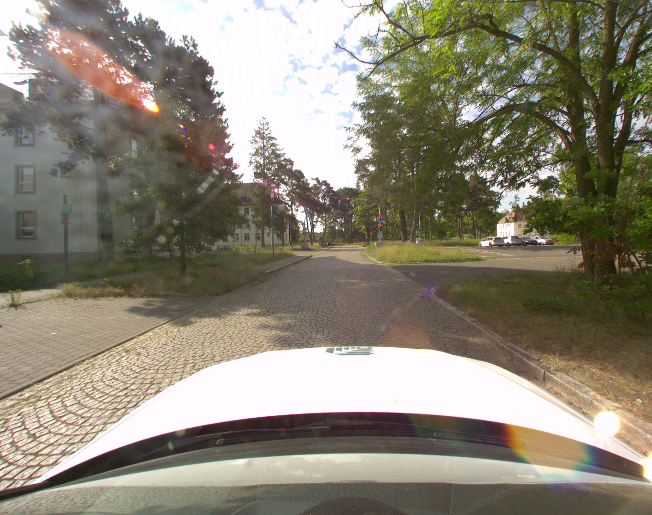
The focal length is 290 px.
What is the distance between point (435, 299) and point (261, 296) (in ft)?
15.8

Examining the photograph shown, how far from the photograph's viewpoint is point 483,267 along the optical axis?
1344 cm

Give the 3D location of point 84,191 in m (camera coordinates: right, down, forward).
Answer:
(-17.99, -4.95, 22.73)

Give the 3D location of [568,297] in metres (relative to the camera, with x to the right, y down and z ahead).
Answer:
(5.02, 0.83, 5.67)

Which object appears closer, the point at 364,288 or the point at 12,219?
the point at 364,288

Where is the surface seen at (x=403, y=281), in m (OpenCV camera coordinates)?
(2.93, 0.89, 10.57)

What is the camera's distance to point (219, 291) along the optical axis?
32.0ft

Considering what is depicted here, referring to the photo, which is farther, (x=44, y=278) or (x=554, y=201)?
(x=44, y=278)

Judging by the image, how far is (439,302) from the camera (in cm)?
681

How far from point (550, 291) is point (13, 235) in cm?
3330

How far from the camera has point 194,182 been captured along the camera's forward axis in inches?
454

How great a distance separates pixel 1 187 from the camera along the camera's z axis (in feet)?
76.1

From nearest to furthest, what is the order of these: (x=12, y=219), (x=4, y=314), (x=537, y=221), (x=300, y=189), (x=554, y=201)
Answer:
(x=537, y=221) < (x=554, y=201) < (x=4, y=314) < (x=12, y=219) < (x=300, y=189)

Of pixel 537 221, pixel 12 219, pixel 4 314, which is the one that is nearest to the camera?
pixel 537 221

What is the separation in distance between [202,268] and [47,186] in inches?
718

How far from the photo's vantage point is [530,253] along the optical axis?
21.7 m

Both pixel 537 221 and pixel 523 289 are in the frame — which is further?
pixel 523 289

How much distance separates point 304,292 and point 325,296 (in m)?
0.82

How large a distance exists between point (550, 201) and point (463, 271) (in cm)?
839

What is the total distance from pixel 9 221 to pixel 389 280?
29.2m

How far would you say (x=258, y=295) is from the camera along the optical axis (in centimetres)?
870

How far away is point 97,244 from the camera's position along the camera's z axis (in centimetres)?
2297

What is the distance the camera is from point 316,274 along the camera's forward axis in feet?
42.3
